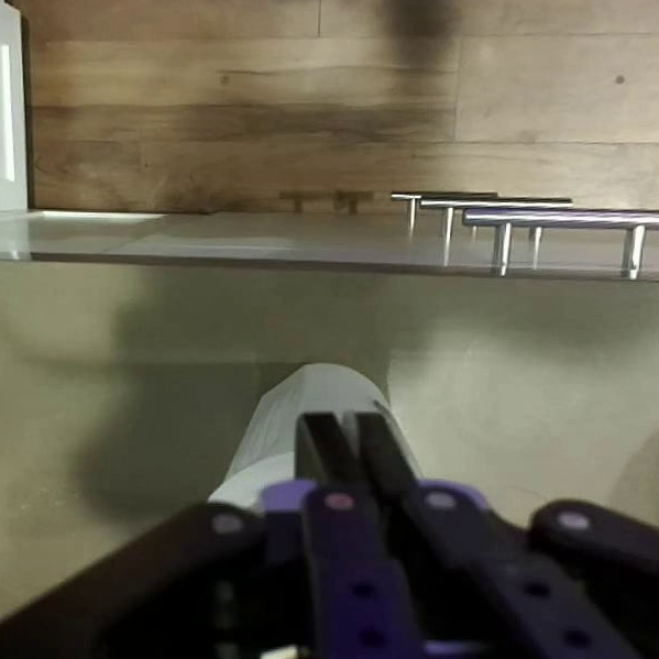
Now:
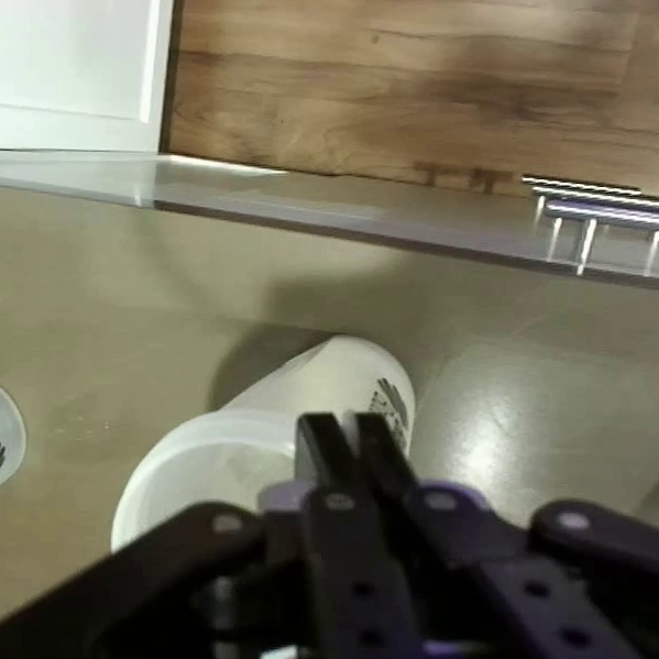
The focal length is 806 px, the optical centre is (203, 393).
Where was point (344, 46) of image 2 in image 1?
[197, 88]
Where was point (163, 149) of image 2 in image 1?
[31, 205]
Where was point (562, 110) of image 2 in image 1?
[407, 130]
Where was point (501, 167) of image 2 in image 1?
[361, 188]
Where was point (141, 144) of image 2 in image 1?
[12, 203]
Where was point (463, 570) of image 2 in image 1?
on the gripper
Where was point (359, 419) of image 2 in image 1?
on the gripper
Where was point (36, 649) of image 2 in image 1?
on the gripper
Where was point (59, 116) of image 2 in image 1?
out of view
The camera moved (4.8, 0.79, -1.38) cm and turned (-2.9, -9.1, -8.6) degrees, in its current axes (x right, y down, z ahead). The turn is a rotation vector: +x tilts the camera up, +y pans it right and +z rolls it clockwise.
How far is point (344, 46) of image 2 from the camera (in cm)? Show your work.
In image 1: (197, 88)
Lens distortion: small
Without the rotation = (197, 88) rotated by (2.9, 9.1, 8.6) degrees = (378, 48)
Disparity in x = 378 - 344 = 34 px
Pixels from centre = 378 - 203 = 175 px
Depth = (focal length * move right - pixels from centre * move ahead) / disparity = (806 * 4.8 - 175 * (-1.38)) / 34 = (3868.8 - (-241.5)) / 34 = 4110.3 / 34 = 120.9 cm
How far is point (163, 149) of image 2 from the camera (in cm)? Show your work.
In image 1: (31, 205)
Lens distortion: small
Without the rotation = (31, 205) rotated by (2.9, 9.1, 8.6) degrees = (192, 151)
Disparity in x = 192 - 163 = 29 px
Pixels from centre = 192 - 203 = -11 px
Depth = (focal length * move right - pixels from centre * move ahead) / disparity = (806 * 4.8 - (-11) * (-1.38)) / 29 = (3868.8 - 15.18) / 29 = 3853.62 / 29 = 132.9 cm
